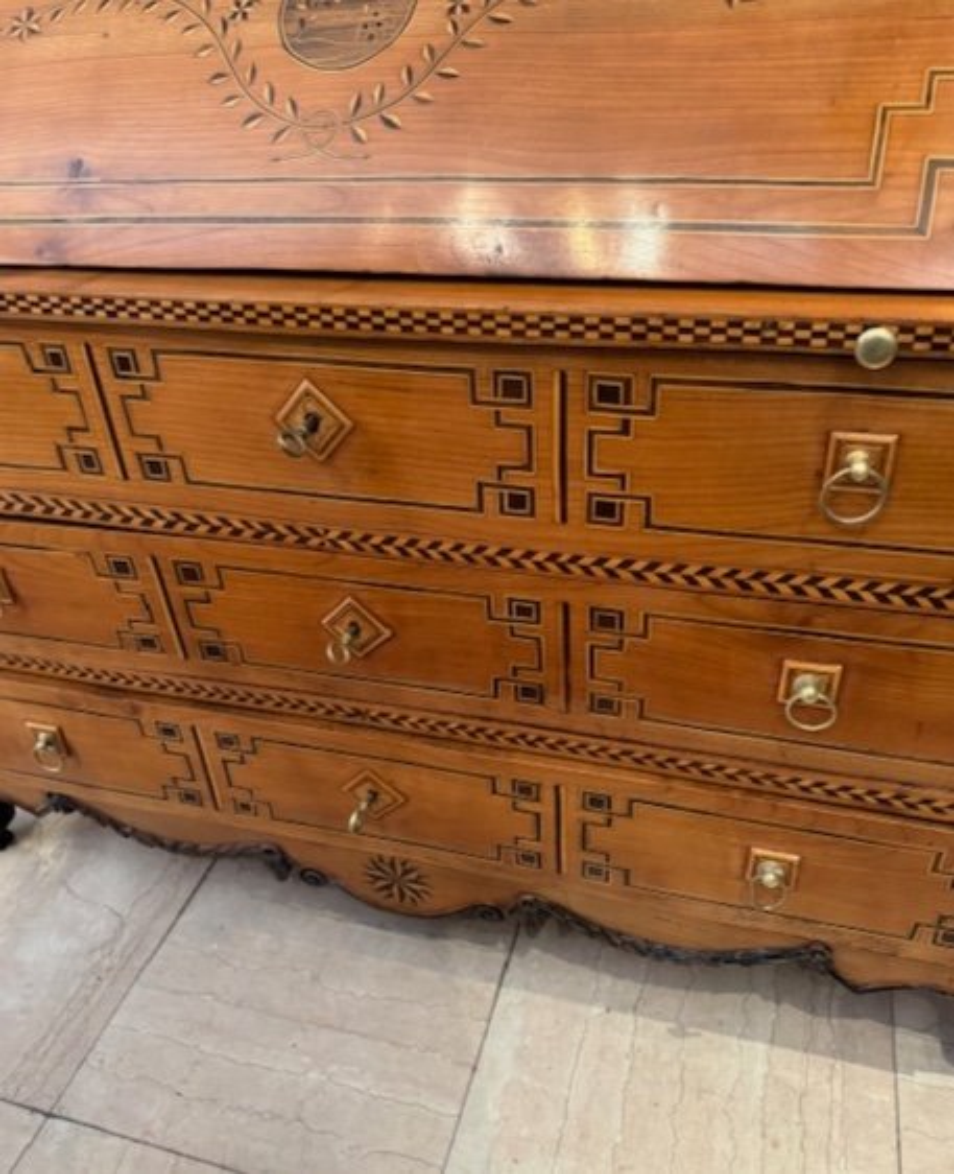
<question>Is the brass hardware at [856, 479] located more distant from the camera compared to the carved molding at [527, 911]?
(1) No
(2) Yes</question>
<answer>(1) No</answer>
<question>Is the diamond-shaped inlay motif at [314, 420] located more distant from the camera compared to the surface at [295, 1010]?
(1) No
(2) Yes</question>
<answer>(1) No</answer>
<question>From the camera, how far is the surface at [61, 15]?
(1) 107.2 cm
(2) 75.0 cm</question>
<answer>(1) 107.2 cm</answer>
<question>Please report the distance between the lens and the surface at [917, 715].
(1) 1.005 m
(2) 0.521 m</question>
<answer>(1) 1.005 m</answer>
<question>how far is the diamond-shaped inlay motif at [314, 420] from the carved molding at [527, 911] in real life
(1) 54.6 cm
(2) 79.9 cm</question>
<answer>(1) 54.6 cm</answer>
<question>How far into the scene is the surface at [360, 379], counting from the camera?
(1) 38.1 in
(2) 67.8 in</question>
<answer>(1) 38.1 in</answer>
